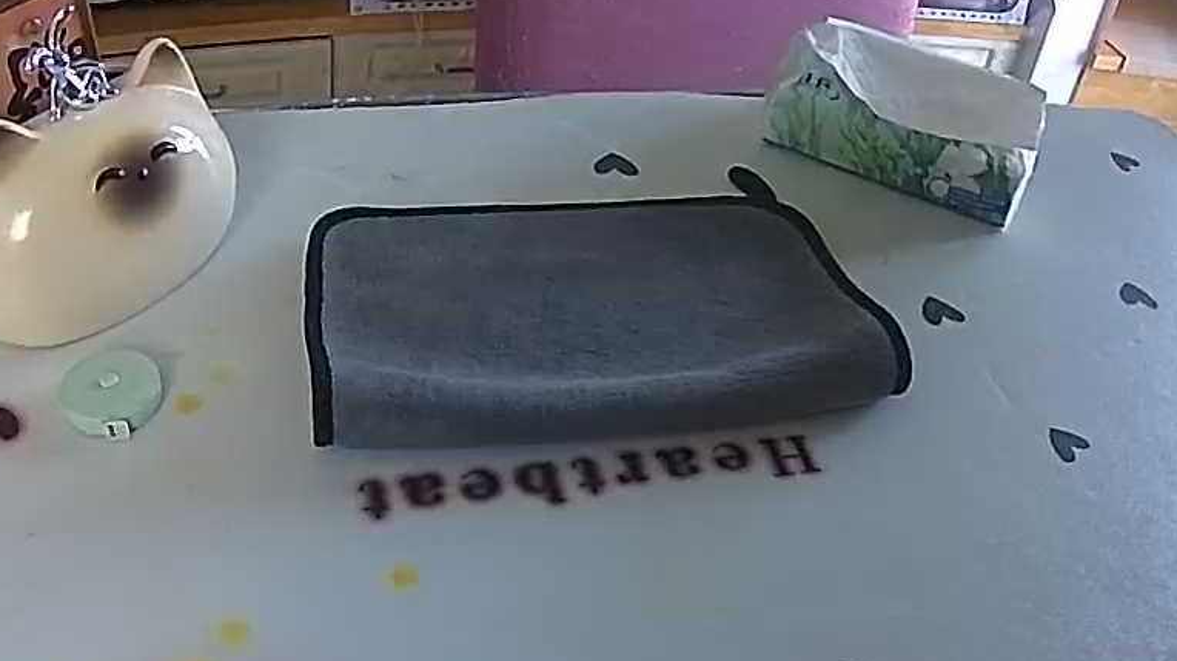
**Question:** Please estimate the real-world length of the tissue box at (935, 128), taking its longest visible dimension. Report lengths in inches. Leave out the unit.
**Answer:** 6.9

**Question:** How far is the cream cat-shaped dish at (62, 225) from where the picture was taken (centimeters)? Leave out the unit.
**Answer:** 49.6

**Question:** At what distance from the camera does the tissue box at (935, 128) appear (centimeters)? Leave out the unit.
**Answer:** 69.0

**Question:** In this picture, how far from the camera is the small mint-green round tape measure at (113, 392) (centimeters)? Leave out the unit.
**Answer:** 50.1

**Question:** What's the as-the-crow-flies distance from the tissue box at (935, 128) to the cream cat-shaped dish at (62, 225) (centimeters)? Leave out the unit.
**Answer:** 51.0

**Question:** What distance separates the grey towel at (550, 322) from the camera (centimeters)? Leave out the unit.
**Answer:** 58.4

